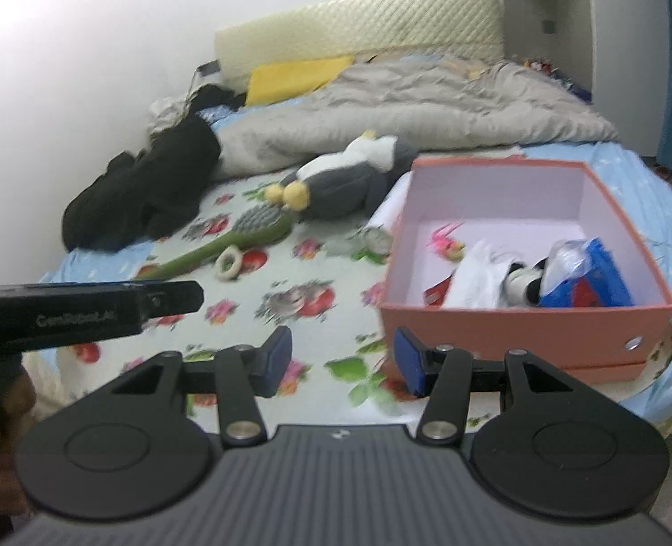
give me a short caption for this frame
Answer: Gripper facing a cluttered bed
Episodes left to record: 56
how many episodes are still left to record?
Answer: 56 episodes
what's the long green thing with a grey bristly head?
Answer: It looks like a brush with a long green handle.
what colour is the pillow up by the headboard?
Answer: The pillow by the headboard is yellow.
Roughly how much farther back than the pink toy located at (448, 243) is the point at (483, 153) (cm)?
Answer: 25.1 cm
